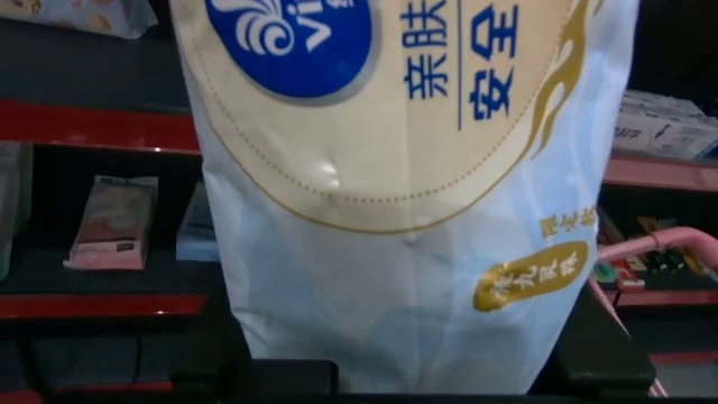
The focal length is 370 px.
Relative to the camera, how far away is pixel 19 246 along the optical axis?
0.672 m

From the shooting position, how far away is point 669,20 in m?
0.718

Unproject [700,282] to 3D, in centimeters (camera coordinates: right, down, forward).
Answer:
(85.8, 19.8, 94.0)

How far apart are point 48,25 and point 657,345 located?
1.622 metres

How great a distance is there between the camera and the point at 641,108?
51.2 cm

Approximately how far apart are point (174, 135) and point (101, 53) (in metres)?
0.145

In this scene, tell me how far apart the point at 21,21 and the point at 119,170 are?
1.318 feet

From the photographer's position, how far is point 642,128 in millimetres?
507

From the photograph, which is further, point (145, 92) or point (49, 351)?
point (49, 351)

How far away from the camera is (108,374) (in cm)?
90.9

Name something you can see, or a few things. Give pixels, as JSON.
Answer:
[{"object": "pink cart bar", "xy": [662, 242]}, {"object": "blue-and-gold label", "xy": [405, 192]}]

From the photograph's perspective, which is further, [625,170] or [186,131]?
[625,170]

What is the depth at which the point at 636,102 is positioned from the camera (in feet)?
1.703

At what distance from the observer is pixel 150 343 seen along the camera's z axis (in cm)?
95.8

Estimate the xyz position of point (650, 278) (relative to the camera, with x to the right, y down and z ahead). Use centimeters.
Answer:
(71.3, 18.5, 91.2)

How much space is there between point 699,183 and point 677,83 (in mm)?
385

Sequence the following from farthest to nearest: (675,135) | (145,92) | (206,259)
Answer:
(206,259) > (675,135) > (145,92)

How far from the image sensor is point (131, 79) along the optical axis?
0.401m
